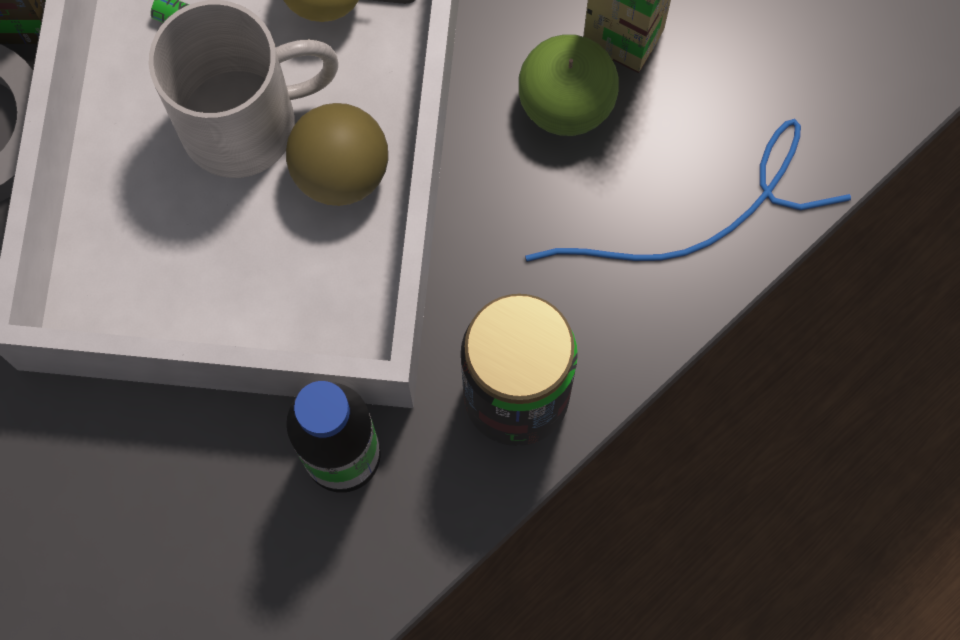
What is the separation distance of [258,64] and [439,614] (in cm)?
97.8

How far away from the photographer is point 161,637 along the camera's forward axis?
3.610 feet

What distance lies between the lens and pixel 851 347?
2.078 metres

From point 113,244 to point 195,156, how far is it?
80 millimetres

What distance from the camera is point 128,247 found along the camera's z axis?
3.818ft

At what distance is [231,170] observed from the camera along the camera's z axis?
45.74 inches

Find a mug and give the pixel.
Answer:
[224, 75]

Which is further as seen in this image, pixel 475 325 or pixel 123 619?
pixel 123 619

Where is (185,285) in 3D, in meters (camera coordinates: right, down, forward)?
(-0.194, -0.023, 1.157)

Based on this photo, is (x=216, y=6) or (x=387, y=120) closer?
(x=216, y=6)

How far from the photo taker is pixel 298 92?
116.0 centimetres

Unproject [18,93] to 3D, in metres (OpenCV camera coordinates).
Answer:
(-0.308, -0.151, 1.170)

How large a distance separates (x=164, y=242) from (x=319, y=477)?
0.203 metres

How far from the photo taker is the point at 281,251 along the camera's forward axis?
1.162m

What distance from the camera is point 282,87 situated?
1.117m

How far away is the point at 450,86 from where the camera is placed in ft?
3.921

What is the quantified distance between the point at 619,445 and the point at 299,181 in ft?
3.246

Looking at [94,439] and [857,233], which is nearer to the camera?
[94,439]

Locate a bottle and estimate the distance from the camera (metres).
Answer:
(334,436), 1.003 metres
